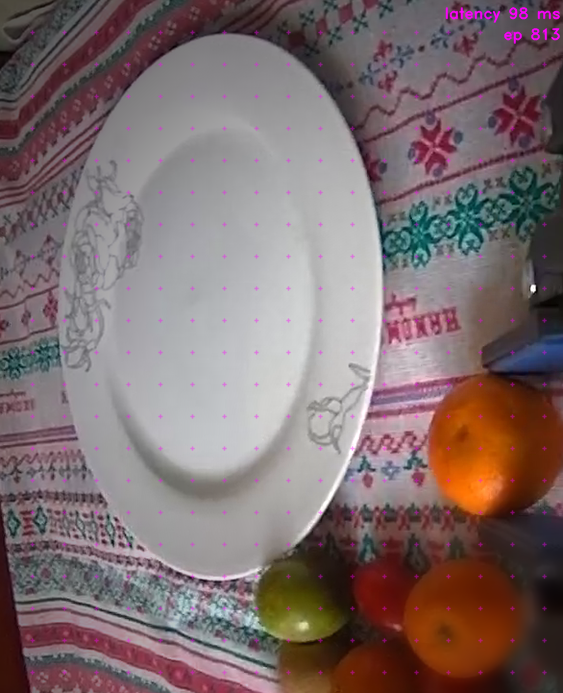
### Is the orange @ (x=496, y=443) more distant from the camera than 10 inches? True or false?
False.

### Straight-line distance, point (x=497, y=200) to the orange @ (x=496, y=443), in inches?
3.0

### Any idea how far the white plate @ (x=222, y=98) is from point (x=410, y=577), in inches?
7.0

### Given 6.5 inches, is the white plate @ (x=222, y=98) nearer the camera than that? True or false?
False.

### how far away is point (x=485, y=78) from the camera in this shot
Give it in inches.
7.1

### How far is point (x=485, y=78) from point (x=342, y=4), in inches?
2.6

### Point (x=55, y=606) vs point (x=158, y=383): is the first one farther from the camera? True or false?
True.

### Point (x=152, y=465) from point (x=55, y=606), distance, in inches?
6.4

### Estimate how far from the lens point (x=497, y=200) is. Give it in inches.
7.0

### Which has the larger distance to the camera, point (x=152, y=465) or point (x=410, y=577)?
point (x=152, y=465)

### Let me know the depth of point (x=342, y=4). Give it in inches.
8.7

